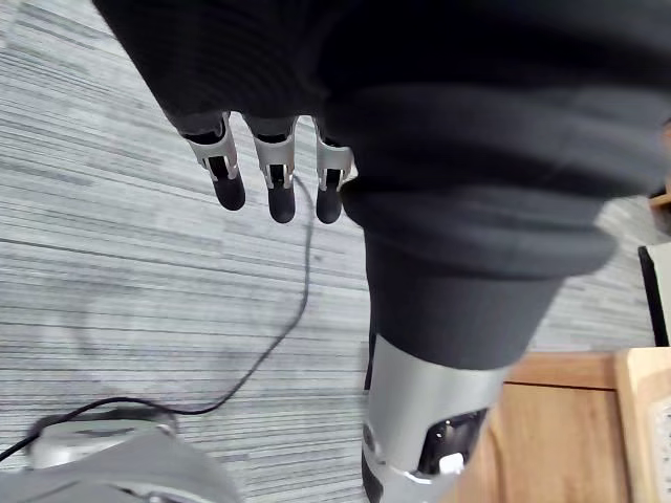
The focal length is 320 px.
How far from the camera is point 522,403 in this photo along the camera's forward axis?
0.443 metres

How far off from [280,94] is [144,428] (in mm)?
550

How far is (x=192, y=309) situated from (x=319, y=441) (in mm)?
328

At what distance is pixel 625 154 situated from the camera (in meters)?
0.047

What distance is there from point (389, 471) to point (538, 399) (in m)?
0.439

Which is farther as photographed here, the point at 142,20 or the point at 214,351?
the point at 214,351

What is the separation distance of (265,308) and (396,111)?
0.572 metres

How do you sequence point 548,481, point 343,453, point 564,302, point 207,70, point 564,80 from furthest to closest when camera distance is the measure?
point 564,302 > point 343,453 > point 548,481 > point 207,70 > point 564,80

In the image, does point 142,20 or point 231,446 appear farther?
point 231,446

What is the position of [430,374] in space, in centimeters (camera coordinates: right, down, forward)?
(1.9, 2.5, 7.0)

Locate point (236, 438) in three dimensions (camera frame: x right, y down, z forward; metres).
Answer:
(-0.175, 0.288, 0.519)

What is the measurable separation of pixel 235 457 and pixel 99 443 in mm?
190

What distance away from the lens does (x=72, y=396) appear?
435 mm

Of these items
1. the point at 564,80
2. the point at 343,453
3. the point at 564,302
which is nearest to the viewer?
the point at 564,80

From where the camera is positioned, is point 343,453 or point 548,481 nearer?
point 548,481

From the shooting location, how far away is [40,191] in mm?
477

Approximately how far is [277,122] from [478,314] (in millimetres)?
81

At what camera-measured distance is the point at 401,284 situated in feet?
0.210

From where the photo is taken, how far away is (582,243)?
0.055 m

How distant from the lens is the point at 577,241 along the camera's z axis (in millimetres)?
55

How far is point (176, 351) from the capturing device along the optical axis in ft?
1.668

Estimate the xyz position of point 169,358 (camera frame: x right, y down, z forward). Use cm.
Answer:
(-27.4, 15.3, 50.1)

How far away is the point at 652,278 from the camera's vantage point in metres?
1.397
